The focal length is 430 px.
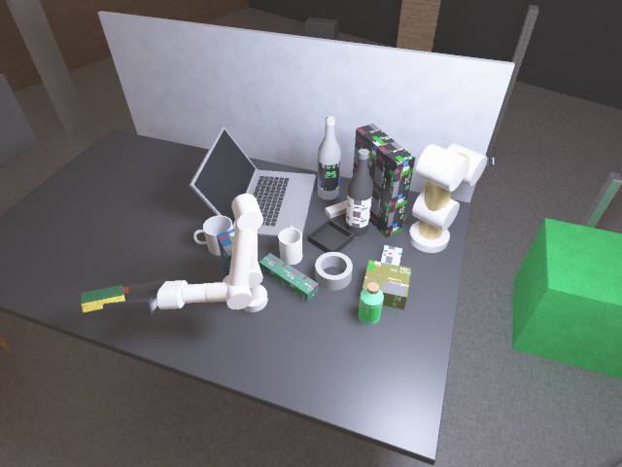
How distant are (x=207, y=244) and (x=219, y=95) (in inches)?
28.84

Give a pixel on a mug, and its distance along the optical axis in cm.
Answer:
(214, 228), 137.6 cm

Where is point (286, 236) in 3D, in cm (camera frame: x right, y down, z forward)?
(-7.6, 1.0, 132.6)

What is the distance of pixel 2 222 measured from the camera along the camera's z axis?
1.47 metres

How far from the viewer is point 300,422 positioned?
1.66m

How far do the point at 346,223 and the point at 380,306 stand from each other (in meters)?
0.36

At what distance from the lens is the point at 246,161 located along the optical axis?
1604 mm

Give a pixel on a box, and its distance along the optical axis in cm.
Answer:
(289, 276), 123.9 cm

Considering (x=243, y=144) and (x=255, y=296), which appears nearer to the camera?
(x=255, y=296)

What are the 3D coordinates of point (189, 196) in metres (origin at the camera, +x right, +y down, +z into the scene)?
(-0.442, -0.135, 1.563)

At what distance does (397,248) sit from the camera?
4.389ft

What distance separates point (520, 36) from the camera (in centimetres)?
240.9

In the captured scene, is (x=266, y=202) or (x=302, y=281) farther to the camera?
(x=266, y=202)

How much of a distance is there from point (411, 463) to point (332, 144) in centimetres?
116.4

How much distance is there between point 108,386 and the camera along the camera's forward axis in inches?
69.70

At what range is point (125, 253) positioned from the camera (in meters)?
1.36

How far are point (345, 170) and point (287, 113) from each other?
334 millimetres

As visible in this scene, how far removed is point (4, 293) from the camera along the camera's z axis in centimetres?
125.0

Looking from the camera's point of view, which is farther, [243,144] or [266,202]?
[243,144]
